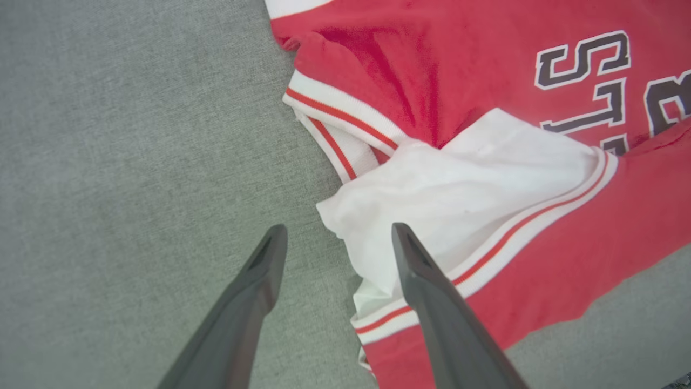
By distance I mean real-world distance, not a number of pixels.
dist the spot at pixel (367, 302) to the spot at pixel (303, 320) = 3.9 centimeters.
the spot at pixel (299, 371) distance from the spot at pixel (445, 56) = 19.1 centimeters.
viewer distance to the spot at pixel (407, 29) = 13.6 centimeters.
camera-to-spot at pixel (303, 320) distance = 14.7 centimeters.
